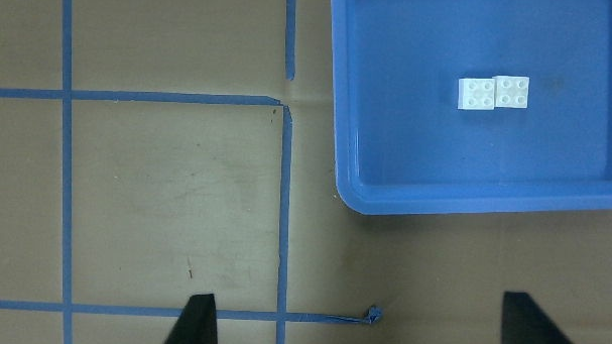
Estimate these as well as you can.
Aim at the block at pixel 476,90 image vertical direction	Up
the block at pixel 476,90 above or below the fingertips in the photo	Above
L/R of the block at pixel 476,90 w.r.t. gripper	Right
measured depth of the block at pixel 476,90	479 mm
